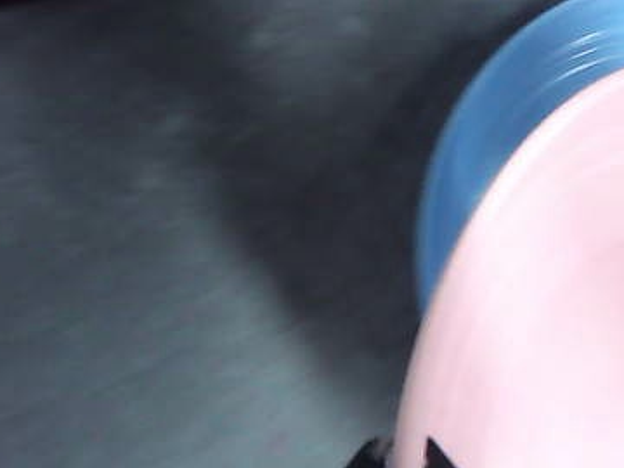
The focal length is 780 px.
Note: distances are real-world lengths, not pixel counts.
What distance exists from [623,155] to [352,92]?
15.1 cm

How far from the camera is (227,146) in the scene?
0.931 ft

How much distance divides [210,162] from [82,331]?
0.07 meters

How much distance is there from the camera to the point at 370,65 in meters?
0.29

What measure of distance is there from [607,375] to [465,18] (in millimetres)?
190

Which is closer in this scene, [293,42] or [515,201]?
[515,201]

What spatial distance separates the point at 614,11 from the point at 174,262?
17.7 centimetres

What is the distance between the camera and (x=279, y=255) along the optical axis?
280mm

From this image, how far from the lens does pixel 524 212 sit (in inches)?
5.32

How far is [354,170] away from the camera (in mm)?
286

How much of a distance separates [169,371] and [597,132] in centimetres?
17.5

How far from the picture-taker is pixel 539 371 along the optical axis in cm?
13.3

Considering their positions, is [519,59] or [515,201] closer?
[515,201]

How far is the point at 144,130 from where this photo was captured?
282 millimetres

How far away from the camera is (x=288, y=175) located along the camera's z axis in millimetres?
284

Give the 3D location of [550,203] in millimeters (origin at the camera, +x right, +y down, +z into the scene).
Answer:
(43, -6, 139)

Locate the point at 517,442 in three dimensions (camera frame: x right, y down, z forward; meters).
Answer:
(0.034, 0.035, 0.128)

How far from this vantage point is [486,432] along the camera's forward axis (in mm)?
125

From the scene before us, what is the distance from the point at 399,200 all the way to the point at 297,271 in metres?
0.04

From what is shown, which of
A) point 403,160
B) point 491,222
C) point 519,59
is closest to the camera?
point 491,222

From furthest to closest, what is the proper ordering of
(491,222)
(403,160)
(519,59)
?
(403,160)
(519,59)
(491,222)

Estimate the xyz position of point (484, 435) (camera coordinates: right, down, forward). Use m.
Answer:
(0.028, 0.033, 0.124)

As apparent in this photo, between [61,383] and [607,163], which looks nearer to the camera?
[607,163]
